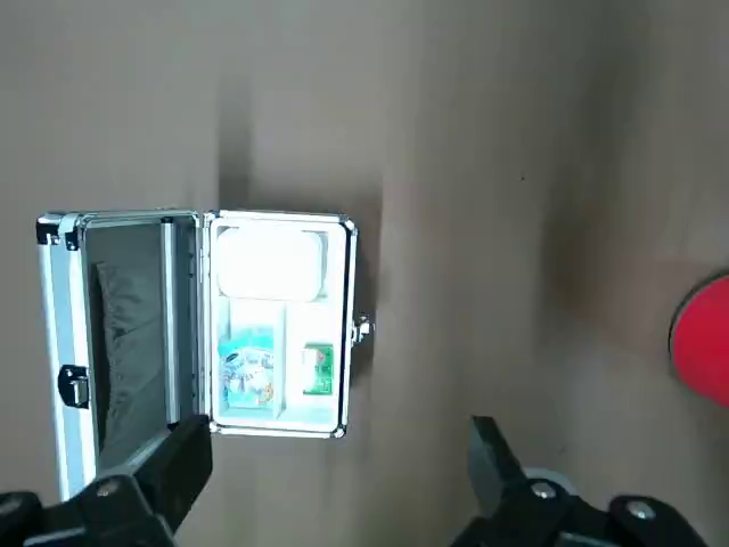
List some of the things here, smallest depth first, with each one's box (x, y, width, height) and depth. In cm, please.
- green packet: [303, 343, 31, 52]; 51.1 cm
- blue packet: [219, 326, 56, 82]; 51.4 cm
- red round object: [670, 275, 59, 131]; 57.3 cm

